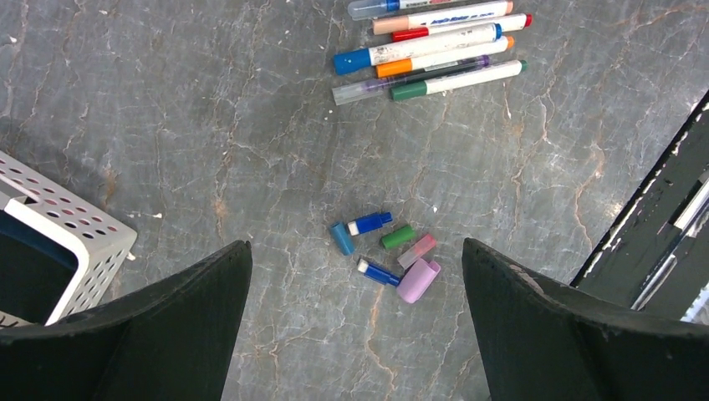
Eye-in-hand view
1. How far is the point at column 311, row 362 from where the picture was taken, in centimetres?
Around 35.9 cm
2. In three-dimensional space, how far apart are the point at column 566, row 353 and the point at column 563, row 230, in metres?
Around 0.319 m
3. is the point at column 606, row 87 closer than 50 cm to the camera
Yes
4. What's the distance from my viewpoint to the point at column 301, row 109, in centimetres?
Around 32.3 cm
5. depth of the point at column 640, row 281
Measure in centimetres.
Around 36.3 cm
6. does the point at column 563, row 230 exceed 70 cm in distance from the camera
No
